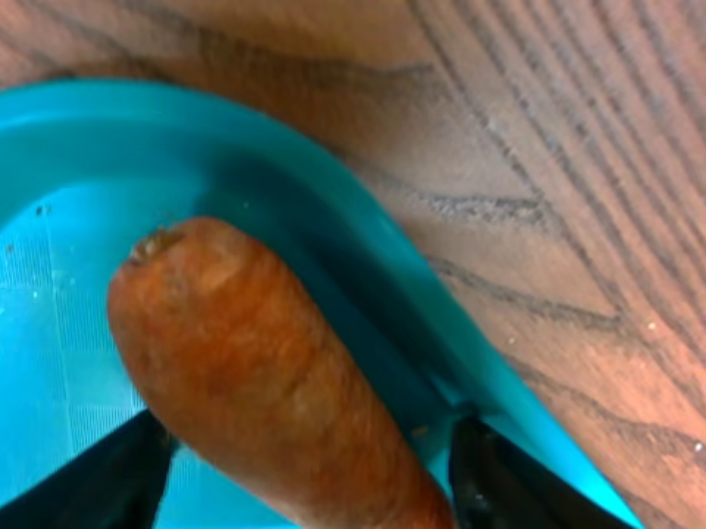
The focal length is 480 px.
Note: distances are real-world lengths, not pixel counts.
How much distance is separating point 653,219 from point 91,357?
0.11 meters

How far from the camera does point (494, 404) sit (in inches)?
3.73

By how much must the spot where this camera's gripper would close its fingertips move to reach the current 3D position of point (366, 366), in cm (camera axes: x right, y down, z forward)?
(1.2, -1.4, 0.1)

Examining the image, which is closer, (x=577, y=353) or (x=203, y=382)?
(x=203, y=382)

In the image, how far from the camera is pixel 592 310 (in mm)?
98

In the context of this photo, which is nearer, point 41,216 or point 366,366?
point 41,216

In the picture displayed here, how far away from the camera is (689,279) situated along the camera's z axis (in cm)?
9.9

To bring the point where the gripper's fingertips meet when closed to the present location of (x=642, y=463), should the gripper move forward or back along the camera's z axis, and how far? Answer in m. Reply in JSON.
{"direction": "forward", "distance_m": 0.023}

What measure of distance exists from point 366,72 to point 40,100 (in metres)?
0.05

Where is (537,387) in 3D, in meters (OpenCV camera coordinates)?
(0.039, 0.026, 0.104)

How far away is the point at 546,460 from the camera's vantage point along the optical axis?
100mm

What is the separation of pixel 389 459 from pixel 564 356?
4.6cm

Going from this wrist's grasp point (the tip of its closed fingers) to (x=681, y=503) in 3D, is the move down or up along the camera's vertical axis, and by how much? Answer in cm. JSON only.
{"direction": "down", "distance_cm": 2.5}

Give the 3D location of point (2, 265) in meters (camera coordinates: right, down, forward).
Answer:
(-0.060, 0.000, 0.077)

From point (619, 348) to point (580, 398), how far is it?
0.01m

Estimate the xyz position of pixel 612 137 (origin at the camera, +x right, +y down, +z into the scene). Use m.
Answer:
(0.044, -0.022, 0.085)

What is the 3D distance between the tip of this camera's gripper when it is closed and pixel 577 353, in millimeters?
58

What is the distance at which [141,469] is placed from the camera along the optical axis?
3.03 inches

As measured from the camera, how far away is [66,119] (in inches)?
2.48

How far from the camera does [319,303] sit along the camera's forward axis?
8.9 centimetres

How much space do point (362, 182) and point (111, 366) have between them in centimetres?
5.8

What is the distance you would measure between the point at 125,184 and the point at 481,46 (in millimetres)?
61

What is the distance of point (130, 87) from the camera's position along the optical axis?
64 millimetres

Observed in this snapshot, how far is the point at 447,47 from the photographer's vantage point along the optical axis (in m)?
0.08
